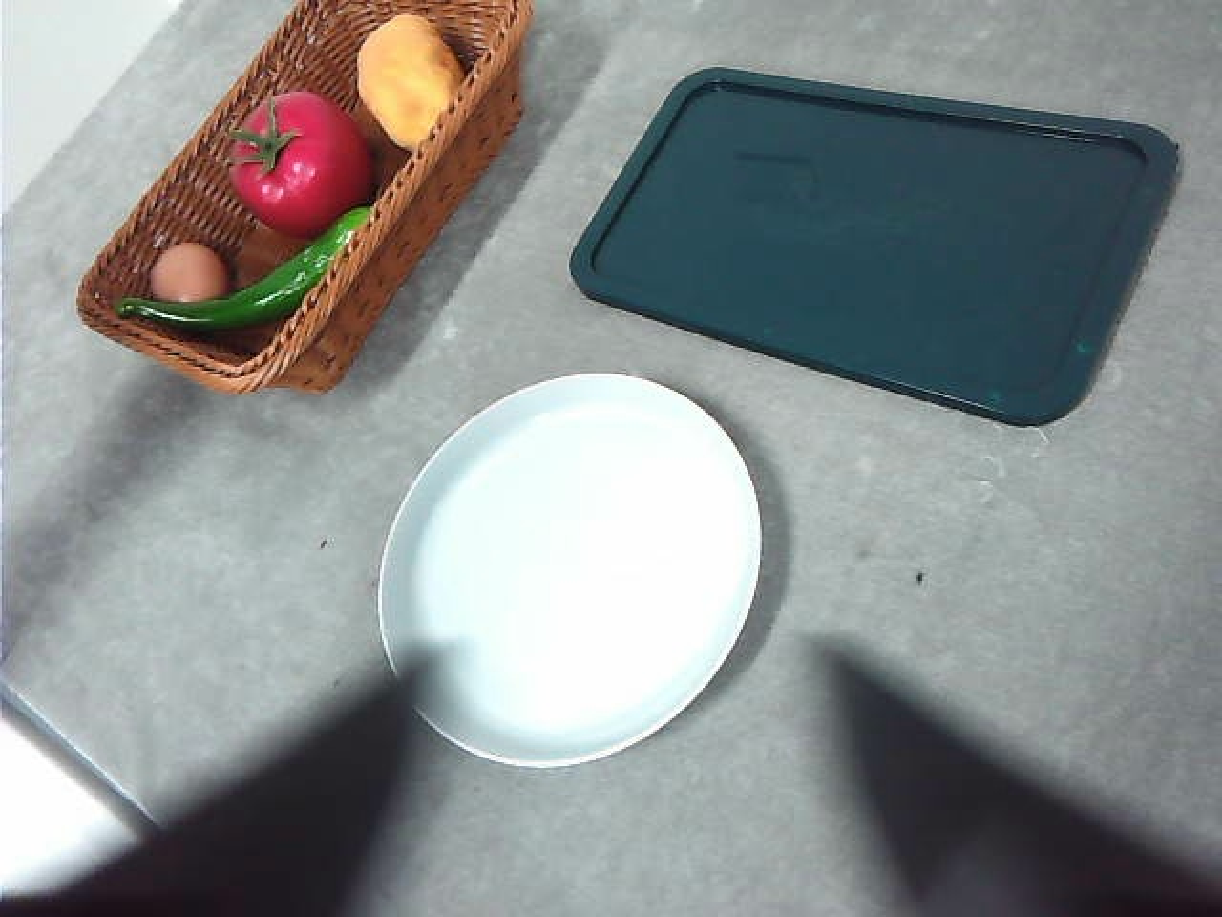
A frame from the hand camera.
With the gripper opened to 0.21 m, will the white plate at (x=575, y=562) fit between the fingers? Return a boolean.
true

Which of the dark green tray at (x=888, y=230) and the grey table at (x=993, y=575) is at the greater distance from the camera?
In terms of distance to the camera, between the dark green tray at (x=888, y=230) and the grey table at (x=993, y=575) the larger belongs to the dark green tray.

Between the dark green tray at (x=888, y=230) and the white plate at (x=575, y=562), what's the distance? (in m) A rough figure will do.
Measured point to point, the dark green tray at (x=888, y=230) and the white plate at (x=575, y=562) are 0.23 m apart.

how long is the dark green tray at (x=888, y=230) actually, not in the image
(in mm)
Measured end to end, the dark green tray at (x=888, y=230) is approximately 275 mm.

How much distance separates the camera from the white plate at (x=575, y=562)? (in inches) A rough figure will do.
The z-distance from the camera to the white plate at (x=575, y=562) is 16 in.

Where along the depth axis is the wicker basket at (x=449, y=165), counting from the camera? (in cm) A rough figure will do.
The wicker basket at (x=449, y=165) sits 51 cm from the camera.

